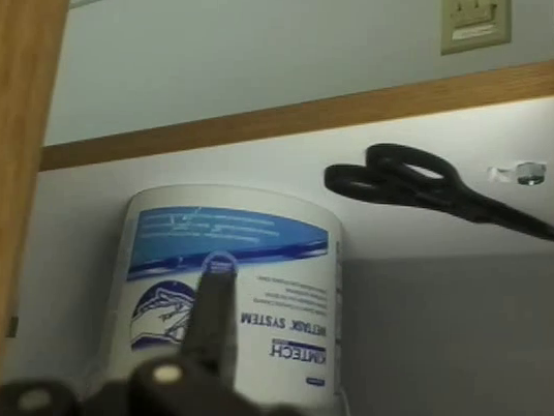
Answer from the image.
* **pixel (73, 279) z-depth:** 493 mm
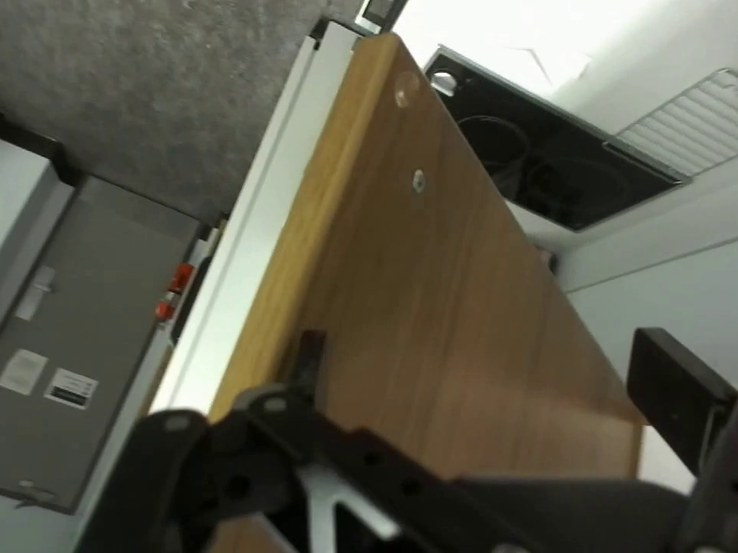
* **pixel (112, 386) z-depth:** 4146 mm
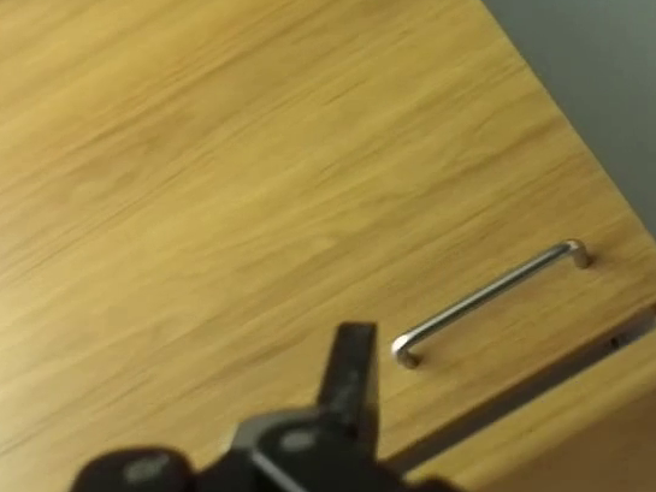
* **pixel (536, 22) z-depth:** 949 mm
